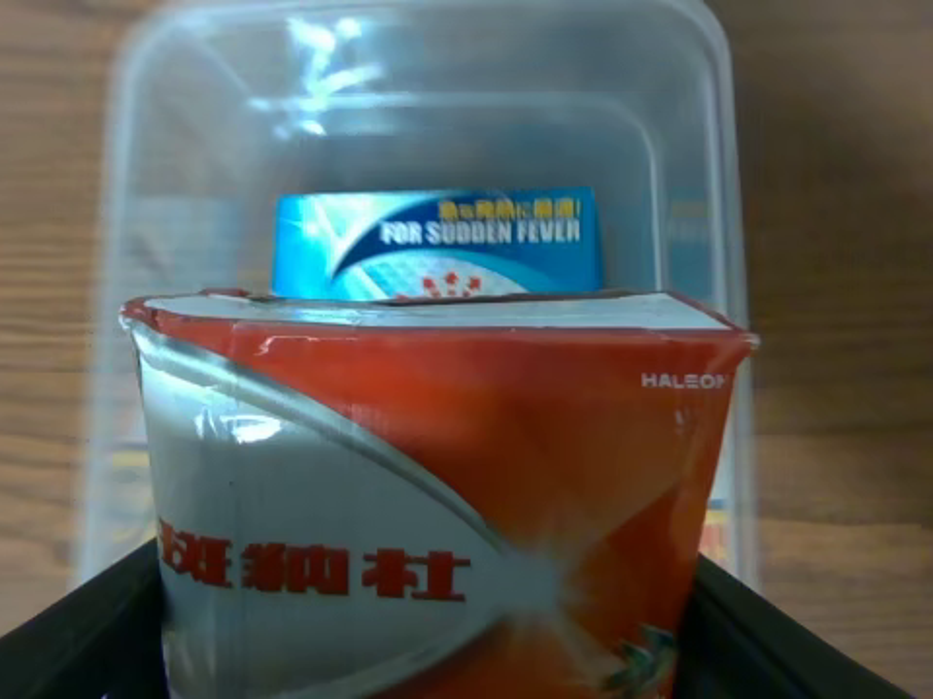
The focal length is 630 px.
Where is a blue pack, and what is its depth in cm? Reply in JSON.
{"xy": [444, 243], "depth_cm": 20.2}
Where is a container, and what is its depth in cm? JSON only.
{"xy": [304, 133], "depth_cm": 24.0}
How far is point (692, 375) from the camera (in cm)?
6.6
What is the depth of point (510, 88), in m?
0.234
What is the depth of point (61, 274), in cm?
24.2
